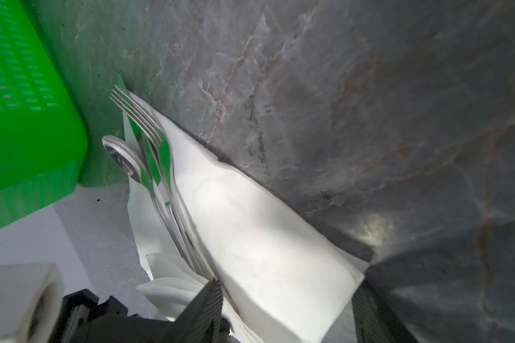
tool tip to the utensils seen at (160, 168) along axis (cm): 8.2
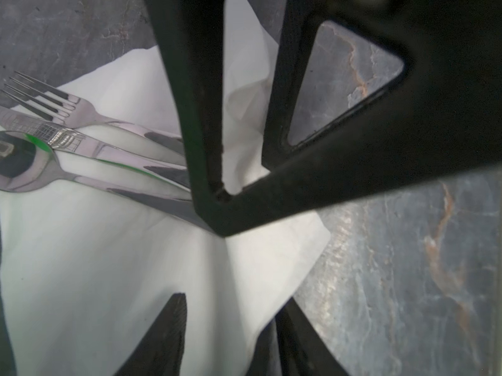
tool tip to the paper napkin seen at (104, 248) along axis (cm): 3.0
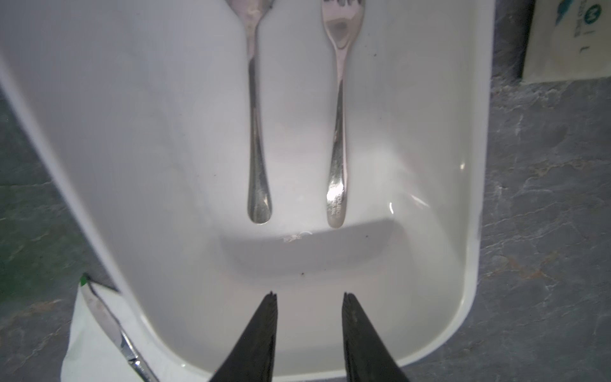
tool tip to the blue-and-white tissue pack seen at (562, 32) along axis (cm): 5.5
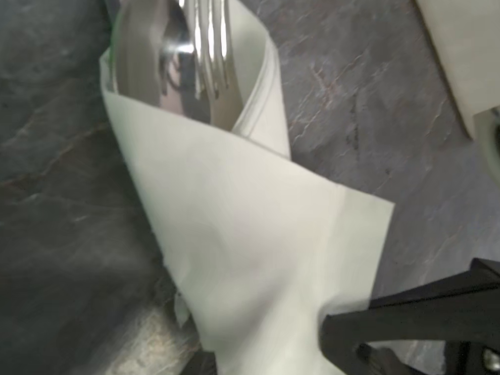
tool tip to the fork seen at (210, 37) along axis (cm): 7.6
